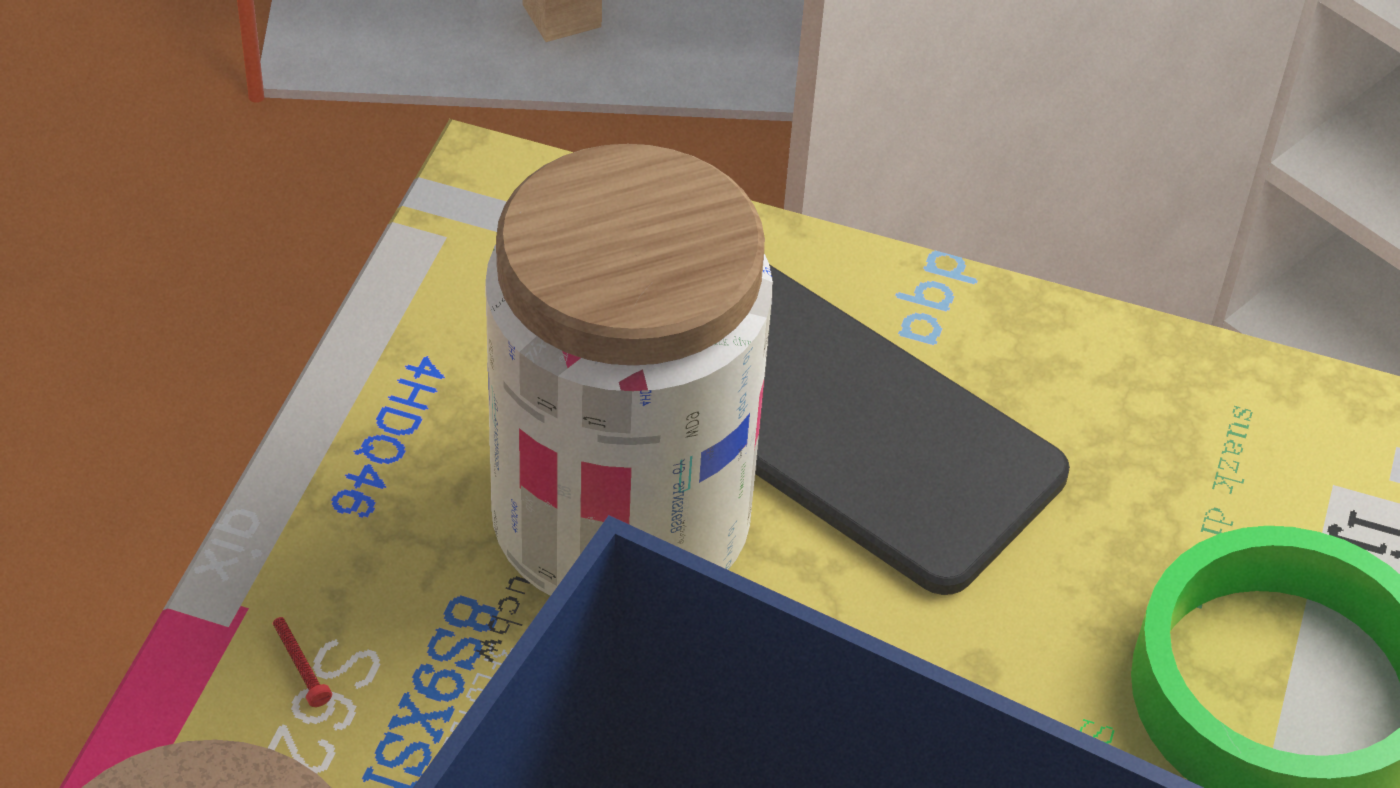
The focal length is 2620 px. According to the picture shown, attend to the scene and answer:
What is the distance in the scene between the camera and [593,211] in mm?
737

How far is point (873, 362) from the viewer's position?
2.848 ft

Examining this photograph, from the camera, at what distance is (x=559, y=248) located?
2.385 ft

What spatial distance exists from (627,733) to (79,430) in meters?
1.329

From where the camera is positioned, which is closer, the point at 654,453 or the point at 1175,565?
the point at 654,453

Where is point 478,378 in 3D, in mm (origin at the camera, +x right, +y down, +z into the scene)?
(-73, -5, 867)

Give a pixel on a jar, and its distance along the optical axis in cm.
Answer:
(625, 356), 71.5 cm

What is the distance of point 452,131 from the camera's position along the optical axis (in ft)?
3.089

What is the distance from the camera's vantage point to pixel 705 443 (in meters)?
0.749

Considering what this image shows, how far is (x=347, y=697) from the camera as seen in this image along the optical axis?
2.572 feet

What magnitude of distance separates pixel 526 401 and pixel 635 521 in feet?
0.172

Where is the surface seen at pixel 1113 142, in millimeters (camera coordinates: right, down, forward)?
(252, -154, 1600)

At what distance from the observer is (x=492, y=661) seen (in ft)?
2.607

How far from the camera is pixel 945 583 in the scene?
81.2cm

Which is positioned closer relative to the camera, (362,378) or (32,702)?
(362,378)

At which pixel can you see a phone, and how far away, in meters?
(893,446), 0.845 meters

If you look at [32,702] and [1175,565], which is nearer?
[1175,565]

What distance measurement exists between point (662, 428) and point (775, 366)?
13.6cm

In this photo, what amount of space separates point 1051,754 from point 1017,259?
3.226 ft
